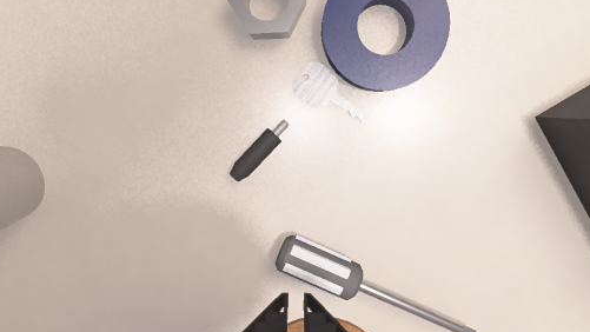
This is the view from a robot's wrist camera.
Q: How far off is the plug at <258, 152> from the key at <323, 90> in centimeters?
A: 5.5 cm
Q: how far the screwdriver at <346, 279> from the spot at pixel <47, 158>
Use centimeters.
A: 20.6 cm
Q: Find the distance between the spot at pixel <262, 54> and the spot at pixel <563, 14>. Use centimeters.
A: 18.3 cm
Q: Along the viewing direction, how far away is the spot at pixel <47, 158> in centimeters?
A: 25.6 cm
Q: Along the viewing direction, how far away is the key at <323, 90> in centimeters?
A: 24.0 cm
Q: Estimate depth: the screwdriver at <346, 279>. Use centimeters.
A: 23.5 cm
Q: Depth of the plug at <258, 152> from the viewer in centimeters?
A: 23.8 cm
